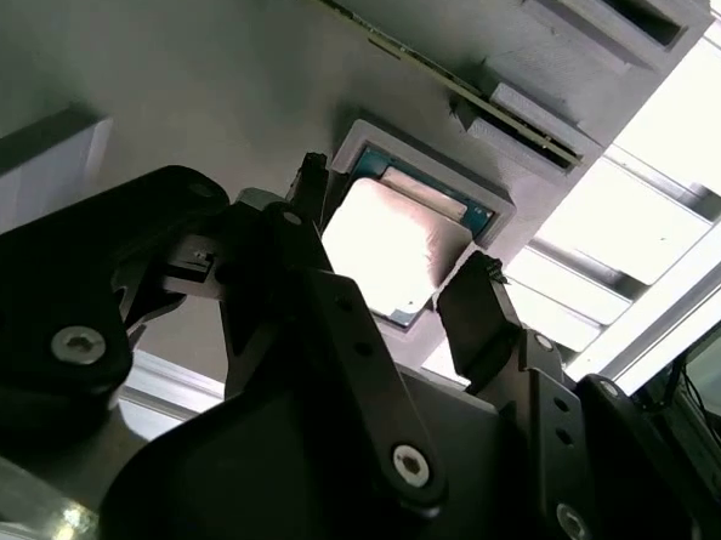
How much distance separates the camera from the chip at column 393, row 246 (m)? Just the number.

0.155

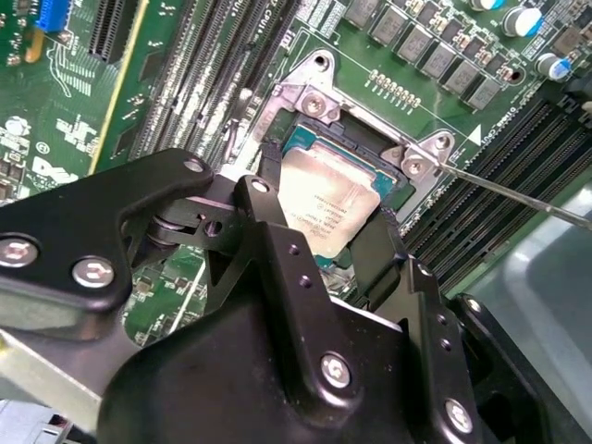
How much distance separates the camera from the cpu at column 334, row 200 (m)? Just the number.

0.146

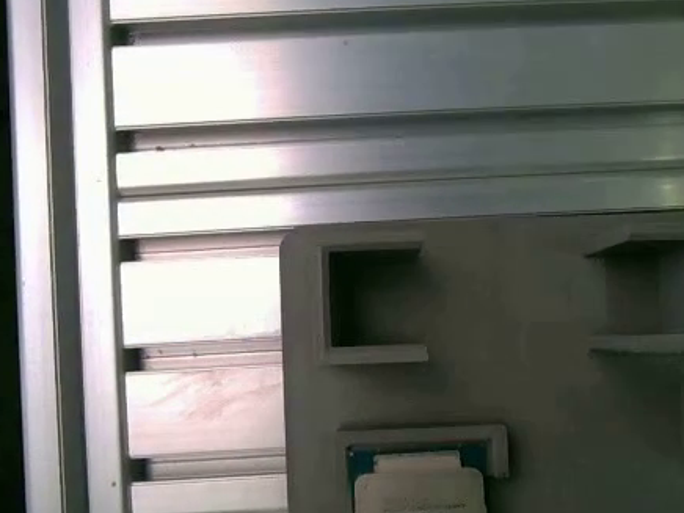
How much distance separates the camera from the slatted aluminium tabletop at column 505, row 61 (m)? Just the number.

0.234

